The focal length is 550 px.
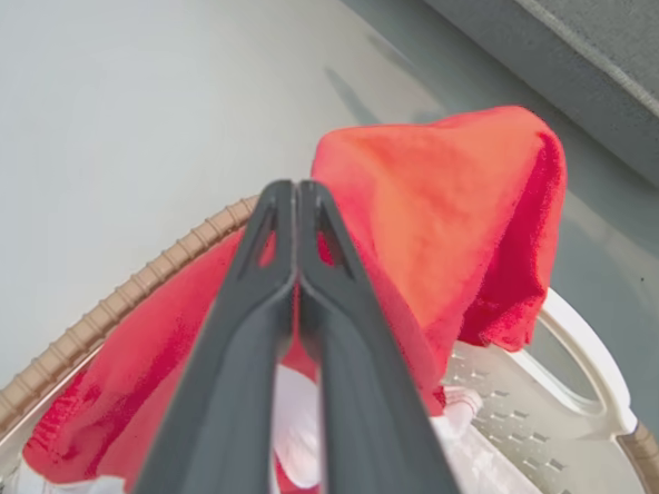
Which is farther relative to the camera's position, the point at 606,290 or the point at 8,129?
the point at 606,290

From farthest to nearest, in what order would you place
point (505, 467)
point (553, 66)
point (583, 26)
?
point (553, 66), point (583, 26), point (505, 467)

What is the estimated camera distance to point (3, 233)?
1.033 ft

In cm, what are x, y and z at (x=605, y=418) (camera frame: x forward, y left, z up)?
(23.3, -10.8, -6.7)

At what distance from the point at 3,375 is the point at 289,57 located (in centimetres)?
28.8

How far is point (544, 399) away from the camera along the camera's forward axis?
0.815 feet

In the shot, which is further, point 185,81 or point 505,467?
point 185,81

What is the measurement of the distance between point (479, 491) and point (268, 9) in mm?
352

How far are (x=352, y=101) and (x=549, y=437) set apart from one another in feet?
0.850

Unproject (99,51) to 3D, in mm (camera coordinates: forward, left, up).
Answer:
(360, 164, 139)

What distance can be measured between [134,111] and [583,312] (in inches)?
14.04

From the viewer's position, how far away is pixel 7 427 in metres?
0.168

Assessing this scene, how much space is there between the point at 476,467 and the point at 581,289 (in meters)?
0.203

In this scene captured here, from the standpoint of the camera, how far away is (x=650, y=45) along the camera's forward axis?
31.3 centimetres

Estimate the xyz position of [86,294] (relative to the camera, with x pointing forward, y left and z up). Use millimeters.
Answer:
(322, 146, -29)

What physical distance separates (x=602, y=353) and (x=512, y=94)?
0.295 meters

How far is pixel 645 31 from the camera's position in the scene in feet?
1.008

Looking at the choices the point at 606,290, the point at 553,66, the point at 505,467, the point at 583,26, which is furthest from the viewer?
the point at 606,290

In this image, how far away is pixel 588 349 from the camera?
216 millimetres

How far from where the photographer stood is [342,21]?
16.88 inches

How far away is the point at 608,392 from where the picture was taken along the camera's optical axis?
0.222 meters

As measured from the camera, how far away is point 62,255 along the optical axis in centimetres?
32.3

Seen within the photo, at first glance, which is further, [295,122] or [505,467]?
[295,122]
